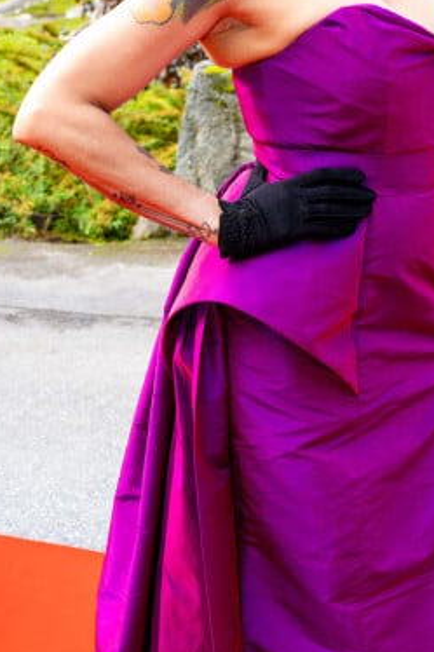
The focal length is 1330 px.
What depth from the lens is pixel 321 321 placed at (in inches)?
69.3

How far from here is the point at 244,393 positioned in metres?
1.83

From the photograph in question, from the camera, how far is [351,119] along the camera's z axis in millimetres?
1750

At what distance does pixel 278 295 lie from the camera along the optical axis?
5.81 ft

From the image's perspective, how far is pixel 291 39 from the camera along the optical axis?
175 centimetres

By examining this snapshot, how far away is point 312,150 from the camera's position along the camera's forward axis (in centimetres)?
179

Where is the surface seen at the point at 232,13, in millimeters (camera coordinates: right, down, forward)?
(21, -420, 1773)

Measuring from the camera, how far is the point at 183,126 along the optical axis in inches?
270

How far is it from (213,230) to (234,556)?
45cm

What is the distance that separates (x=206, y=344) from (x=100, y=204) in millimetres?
5715

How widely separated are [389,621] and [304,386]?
340 millimetres

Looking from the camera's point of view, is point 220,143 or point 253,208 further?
point 220,143

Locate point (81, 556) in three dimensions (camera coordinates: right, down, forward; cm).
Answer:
(-33, 56, 330)

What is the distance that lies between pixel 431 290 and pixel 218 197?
0.33 meters

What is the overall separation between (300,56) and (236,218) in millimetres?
231

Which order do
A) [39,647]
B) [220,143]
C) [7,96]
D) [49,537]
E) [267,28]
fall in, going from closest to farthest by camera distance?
[267,28], [39,647], [49,537], [220,143], [7,96]

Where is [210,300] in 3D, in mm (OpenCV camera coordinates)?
(-9, -34, 1797)

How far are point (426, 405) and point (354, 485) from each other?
153 mm

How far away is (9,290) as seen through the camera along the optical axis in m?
5.93

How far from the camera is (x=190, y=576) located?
182cm

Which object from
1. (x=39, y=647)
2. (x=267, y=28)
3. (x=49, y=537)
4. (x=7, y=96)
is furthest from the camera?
(x=7, y=96)
